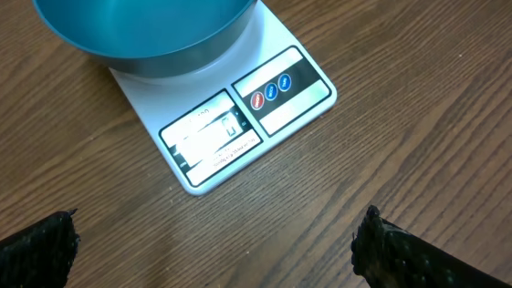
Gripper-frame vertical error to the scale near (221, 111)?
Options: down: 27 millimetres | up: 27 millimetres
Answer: down: 27 millimetres
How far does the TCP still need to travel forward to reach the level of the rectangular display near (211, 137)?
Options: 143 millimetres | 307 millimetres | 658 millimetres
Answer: 143 millimetres
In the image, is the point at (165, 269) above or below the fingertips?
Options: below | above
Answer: below
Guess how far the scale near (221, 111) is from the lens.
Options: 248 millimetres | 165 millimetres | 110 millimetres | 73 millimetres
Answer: 248 millimetres
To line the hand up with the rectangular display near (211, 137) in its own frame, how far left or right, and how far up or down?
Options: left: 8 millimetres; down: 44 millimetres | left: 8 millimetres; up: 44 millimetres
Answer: left: 8 millimetres; down: 44 millimetres
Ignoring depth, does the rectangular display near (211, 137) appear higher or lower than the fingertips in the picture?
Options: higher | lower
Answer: higher
